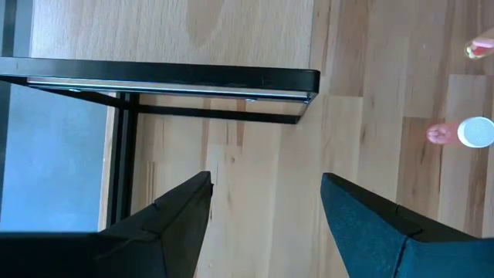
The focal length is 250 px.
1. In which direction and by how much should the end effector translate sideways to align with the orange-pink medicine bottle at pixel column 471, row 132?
7.1 inches right
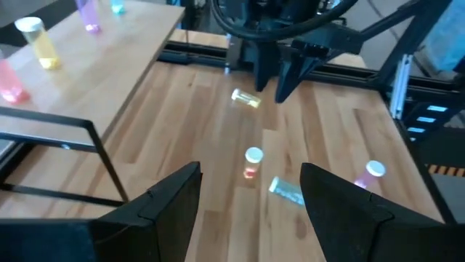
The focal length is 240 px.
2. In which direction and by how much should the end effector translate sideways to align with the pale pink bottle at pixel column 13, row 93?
10.7 inches left
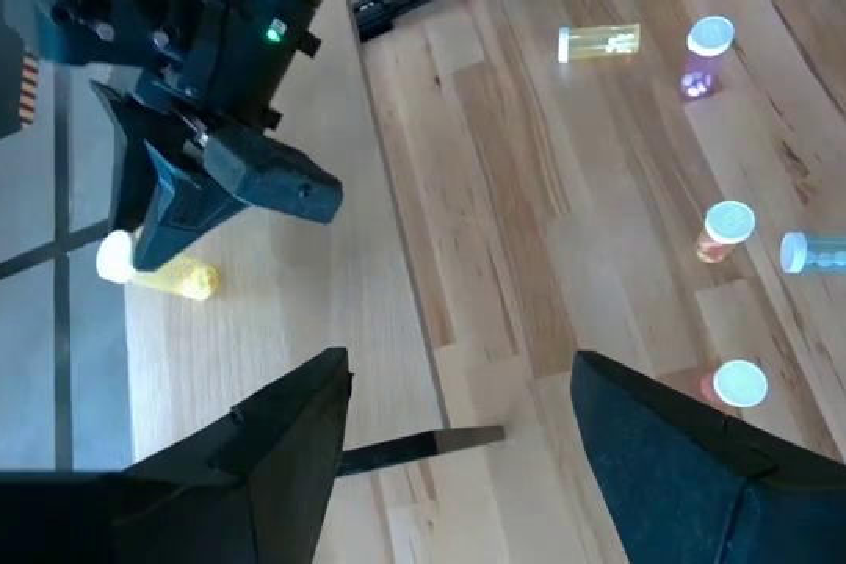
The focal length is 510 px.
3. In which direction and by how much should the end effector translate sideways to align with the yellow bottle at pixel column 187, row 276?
6.0 inches left
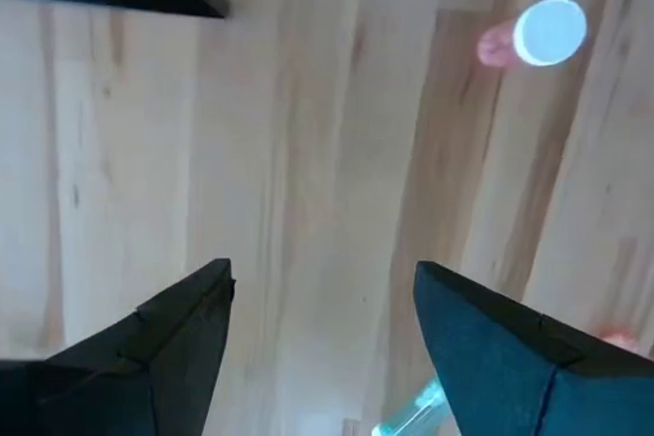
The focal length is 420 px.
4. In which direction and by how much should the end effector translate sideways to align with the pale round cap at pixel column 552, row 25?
3.8 inches right
